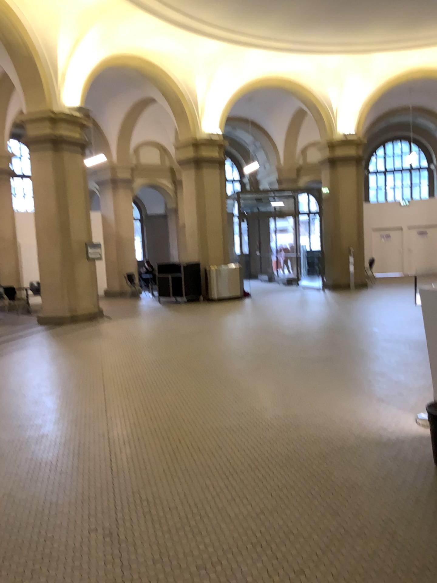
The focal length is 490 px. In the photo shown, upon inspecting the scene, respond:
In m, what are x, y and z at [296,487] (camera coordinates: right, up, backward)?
(0.48, -1.24, -3.07)

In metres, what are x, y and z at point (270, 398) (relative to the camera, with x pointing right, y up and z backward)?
(0.51, -1.07, -4.79)

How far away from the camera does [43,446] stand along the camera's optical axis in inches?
156

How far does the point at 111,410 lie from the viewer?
4.70m

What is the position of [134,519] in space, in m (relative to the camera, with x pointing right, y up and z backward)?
(-0.49, -1.32, -2.81)

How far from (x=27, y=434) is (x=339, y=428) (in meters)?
2.65

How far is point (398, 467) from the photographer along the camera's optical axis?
129 inches

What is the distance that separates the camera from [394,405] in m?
4.46

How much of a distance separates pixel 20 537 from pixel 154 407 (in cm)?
208

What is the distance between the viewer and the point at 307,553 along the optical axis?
2.44 meters

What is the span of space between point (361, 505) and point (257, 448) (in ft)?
3.35

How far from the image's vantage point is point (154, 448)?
12.4 ft

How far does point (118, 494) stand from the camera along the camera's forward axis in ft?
10.2

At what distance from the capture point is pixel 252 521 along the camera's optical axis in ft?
8.95

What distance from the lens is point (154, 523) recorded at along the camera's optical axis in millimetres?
2754
